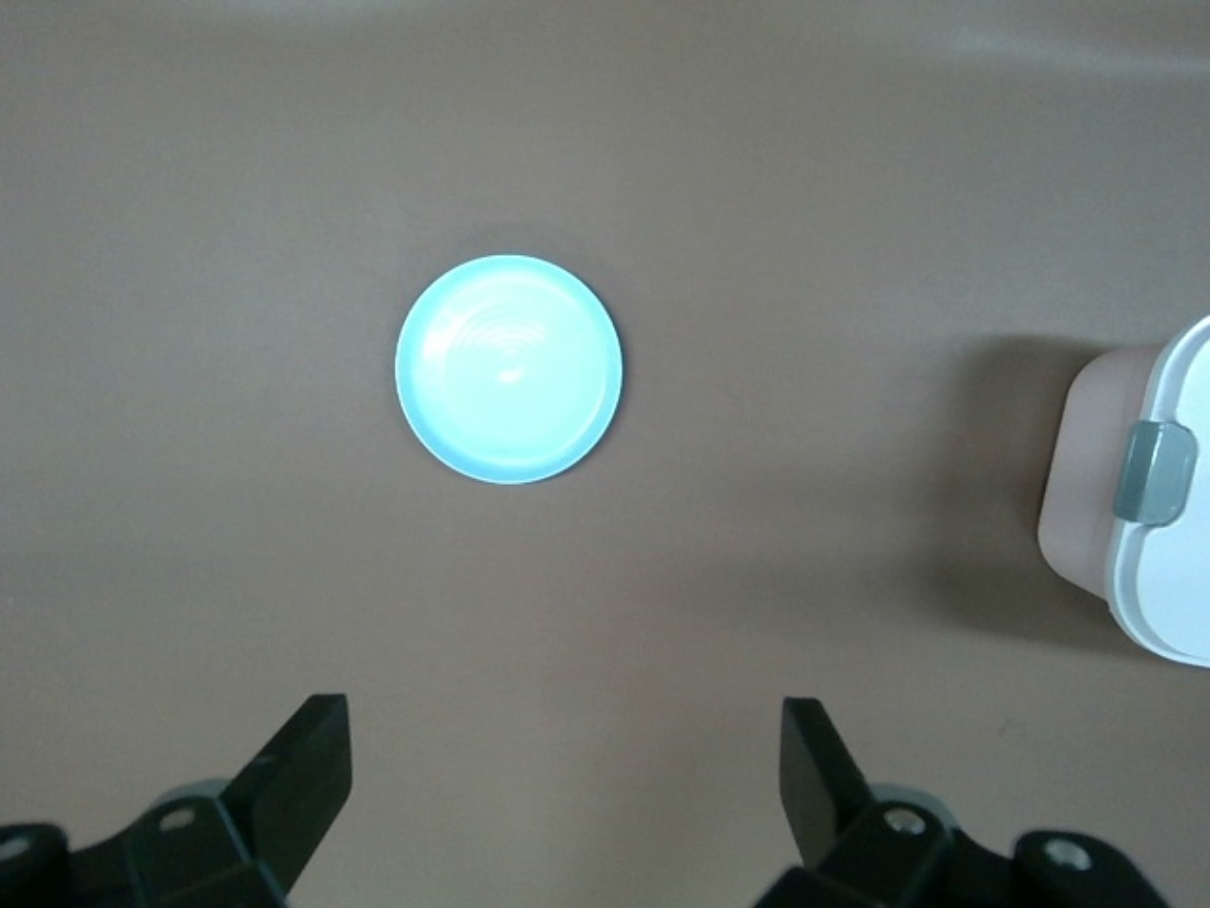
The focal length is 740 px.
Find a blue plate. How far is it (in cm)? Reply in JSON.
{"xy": [511, 350], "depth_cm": 60.7}
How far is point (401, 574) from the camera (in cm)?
63.4
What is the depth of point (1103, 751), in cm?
64.0
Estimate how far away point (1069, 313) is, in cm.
60.3
